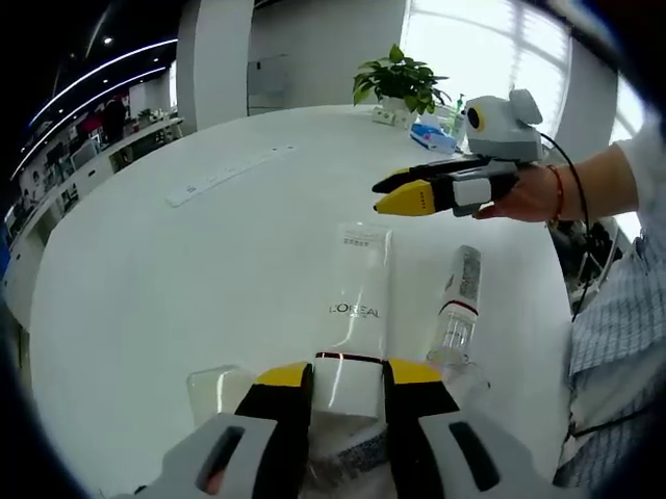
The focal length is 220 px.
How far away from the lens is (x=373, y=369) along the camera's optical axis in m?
0.105

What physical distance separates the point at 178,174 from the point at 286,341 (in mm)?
425

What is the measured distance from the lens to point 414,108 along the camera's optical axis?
2.169ft

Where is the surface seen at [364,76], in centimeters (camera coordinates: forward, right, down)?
(67.4, 9.2, -78.4)

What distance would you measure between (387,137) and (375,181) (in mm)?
350

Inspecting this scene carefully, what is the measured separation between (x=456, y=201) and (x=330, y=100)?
2464 millimetres

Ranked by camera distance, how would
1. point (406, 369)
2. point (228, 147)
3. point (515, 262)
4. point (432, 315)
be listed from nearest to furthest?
point (406, 369), point (432, 315), point (515, 262), point (228, 147)

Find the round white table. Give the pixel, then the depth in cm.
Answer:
[156,280], 16.4 cm

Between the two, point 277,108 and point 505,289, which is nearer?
point 505,289

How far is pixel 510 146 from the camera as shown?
0.426 feet

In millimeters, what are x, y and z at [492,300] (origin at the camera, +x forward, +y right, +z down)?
(188, 156, 40)

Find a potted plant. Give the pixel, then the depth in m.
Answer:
[400,83], 0.616 m

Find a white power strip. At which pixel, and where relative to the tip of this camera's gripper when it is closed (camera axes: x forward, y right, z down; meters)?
(229, 172), offset (0.204, -0.198, -0.211)

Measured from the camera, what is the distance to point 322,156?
1.283 ft

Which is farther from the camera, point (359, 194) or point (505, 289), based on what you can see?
point (359, 194)

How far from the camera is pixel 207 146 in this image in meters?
0.455

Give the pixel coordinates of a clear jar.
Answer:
[213, 390]

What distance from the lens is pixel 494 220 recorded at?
30.4cm

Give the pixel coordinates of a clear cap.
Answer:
(453, 335)

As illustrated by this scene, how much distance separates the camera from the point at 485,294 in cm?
19.4

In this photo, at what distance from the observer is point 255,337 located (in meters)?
0.146

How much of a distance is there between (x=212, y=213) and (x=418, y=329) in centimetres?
26.8
